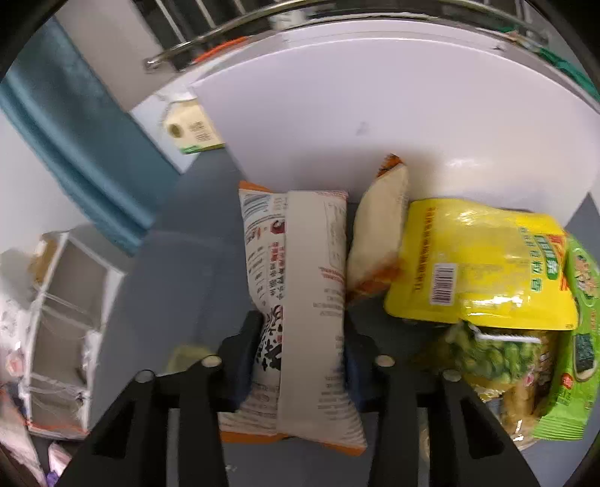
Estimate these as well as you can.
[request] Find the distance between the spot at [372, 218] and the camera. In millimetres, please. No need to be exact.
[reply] 97
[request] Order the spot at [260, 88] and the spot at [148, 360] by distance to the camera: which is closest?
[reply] spot at [260, 88]
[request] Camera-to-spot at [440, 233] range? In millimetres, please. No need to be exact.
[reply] 105
